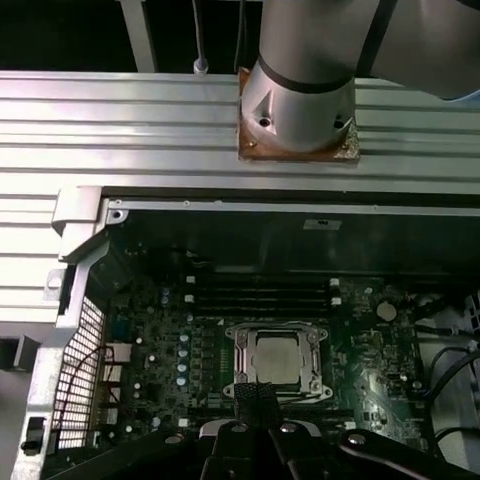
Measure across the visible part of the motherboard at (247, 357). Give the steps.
Physical span: about 30.0 cm
Edges: (108, 353), (421, 364)
Apparent span = sqrt((421 - 108)^2 + (364 - 353)^2) = 313 px
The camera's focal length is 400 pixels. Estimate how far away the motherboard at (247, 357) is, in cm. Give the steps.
Depth = focal length * physical span / apparent span = 400 * 30.0 / 313 = 38.3 cm
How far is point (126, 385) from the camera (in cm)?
37.3
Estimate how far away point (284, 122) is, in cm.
47.6
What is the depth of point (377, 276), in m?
0.42
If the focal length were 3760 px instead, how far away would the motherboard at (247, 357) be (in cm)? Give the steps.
Depth = focal length * physical span / apparent span = 3760 * 30.0 / 313 = 360.4 cm
